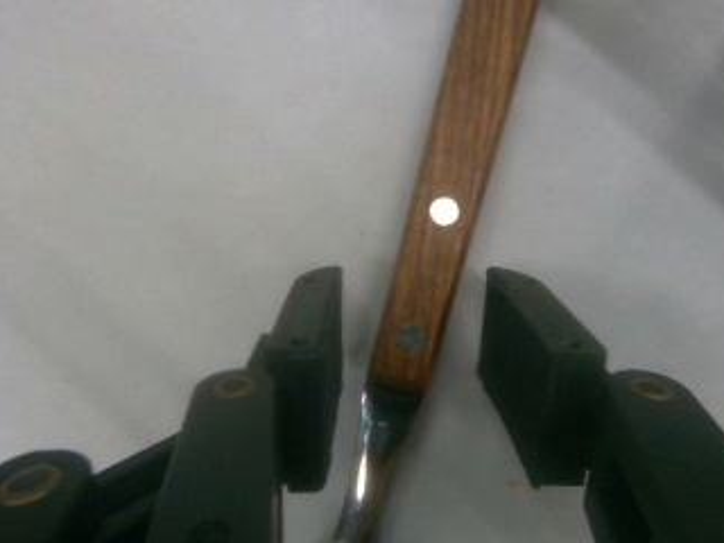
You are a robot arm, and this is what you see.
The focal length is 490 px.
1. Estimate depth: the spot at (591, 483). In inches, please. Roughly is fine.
roughly 3 inches
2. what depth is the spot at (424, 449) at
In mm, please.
roughly 114 millimeters
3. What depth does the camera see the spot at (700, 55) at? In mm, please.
roughly 109 millimeters
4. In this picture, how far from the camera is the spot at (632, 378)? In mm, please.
roughly 68 millimeters
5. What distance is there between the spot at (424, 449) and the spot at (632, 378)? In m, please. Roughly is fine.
roughly 0.06 meters
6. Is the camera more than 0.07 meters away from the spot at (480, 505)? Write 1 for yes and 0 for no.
1
